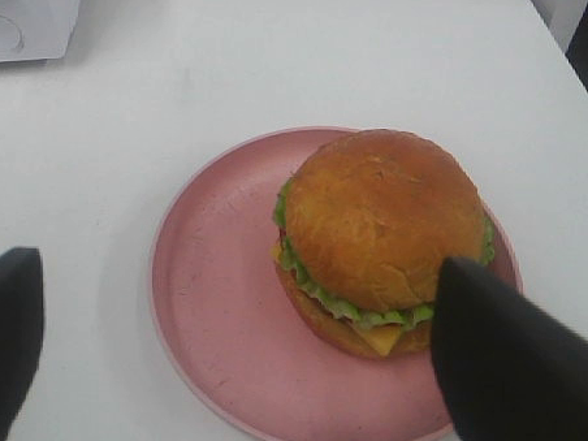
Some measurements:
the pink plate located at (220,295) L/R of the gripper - left
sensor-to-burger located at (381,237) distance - 309 millimeters
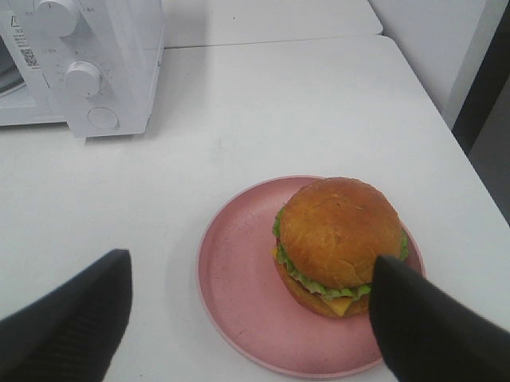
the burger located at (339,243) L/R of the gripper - right
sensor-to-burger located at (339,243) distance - 309 millimeters
